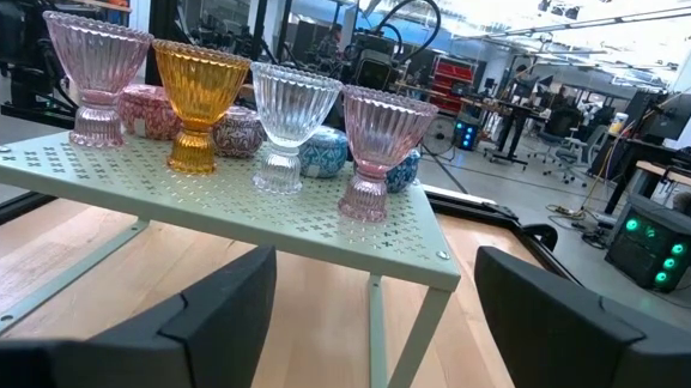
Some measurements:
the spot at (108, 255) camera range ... 39.7 centimeters
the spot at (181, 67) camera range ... 25.6 centimeters
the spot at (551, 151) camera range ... 467.1 centimeters
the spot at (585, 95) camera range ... 411.8 centimeters
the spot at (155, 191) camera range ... 25.0 centimeters
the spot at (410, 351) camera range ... 26.1 centimeters
